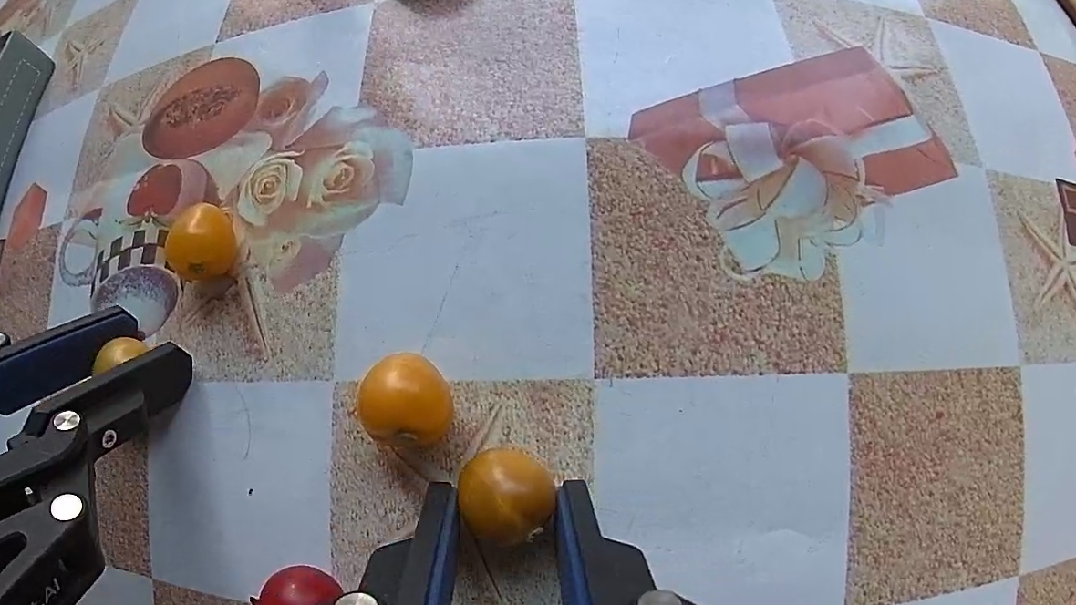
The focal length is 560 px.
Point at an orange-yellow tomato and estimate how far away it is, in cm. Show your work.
Position in the image: (504, 496)
Endpoints: (506, 446), (506, 546)
Apparent span = 546 - 446 = 100 px
Real span ≈ 2.1 cm
Distance from the camera = focal length × real span / apparent span = 560 × 2.1 / 100 = 11.8 cm
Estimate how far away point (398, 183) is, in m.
0.145
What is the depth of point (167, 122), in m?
0.164
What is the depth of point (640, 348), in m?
0.131
